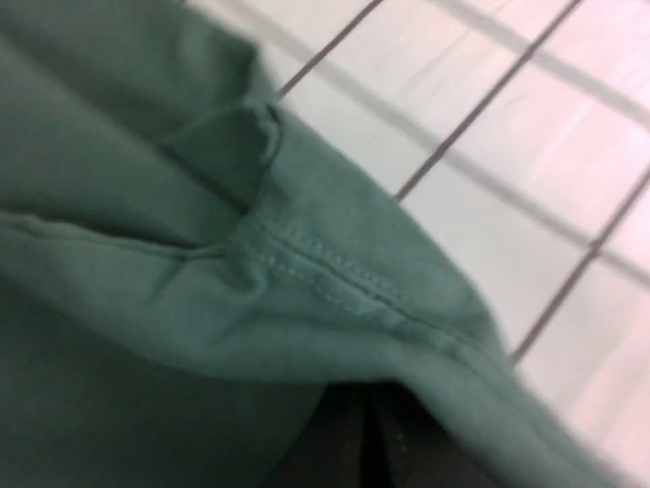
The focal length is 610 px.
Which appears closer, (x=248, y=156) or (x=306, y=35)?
(x=248, y=156)

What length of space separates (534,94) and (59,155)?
16.6cm

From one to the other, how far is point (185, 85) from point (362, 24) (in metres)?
0.083

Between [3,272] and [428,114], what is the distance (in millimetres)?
149

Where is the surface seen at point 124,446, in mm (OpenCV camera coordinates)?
(-51, 51, 157)

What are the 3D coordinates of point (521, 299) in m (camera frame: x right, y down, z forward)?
(0.064, 0.018, 0.198)

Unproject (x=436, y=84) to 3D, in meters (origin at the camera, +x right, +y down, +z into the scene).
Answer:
(0.042, -0.061, 0.234)

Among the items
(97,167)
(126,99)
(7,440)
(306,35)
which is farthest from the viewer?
(306,35)

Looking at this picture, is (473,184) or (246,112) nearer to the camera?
(246,112)

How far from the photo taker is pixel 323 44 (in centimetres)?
24.2

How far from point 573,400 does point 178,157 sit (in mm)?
141

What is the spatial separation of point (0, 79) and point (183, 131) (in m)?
0.053

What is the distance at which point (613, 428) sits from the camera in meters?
0.180

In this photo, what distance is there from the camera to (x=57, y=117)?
182mm

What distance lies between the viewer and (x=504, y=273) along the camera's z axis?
7.95 inches

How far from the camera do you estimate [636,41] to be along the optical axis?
0.791 feet

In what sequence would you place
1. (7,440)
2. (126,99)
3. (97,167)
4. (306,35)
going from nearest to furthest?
1. (7,440)
2. (97,167)
3. (126,99)
4. (306,35)

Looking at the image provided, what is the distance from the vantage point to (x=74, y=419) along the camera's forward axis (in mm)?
158

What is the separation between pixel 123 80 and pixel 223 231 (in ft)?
0.218

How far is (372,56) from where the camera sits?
239 mm

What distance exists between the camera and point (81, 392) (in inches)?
6.32

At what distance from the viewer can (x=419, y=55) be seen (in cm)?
23.9
